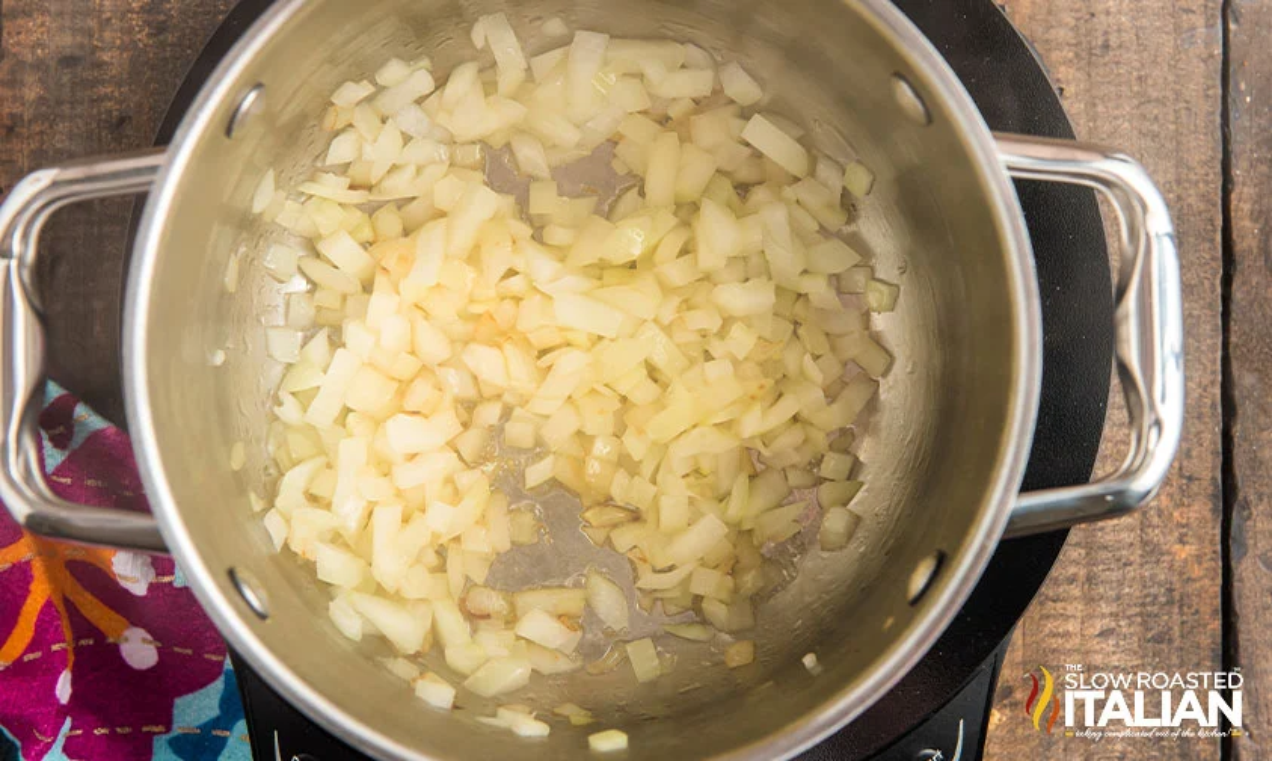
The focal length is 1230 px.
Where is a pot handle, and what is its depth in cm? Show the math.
Position in the image: (1132, 331)
Opposite edges: (1108, 150), (1126, 512)
Span in pixels = sqrt((1126 - 1108)**2 + (512 - 150)**2) = 362 px
Actual span ~ 9.5 cm
Distance from the camera = focal length * actual span / span in pixels = 1230 * 9.5 / 362 = 32.3 cm
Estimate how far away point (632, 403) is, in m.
0.387
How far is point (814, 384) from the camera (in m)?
0.391
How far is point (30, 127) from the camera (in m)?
0.403
